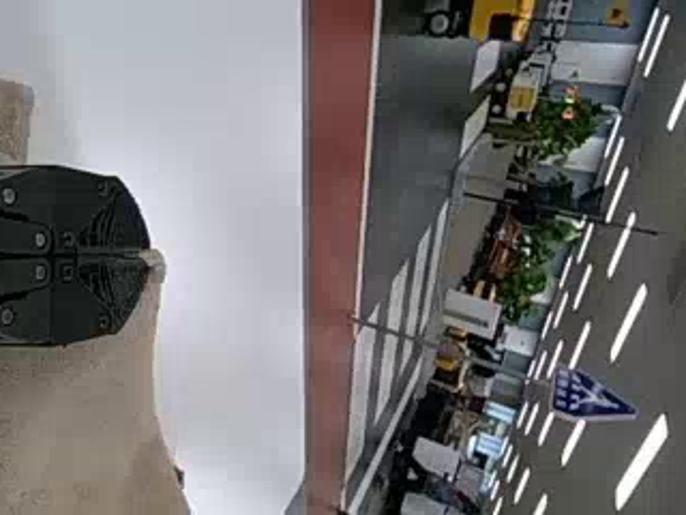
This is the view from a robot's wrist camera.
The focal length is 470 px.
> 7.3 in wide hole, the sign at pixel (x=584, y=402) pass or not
no
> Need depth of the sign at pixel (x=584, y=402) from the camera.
about 304.7 cm
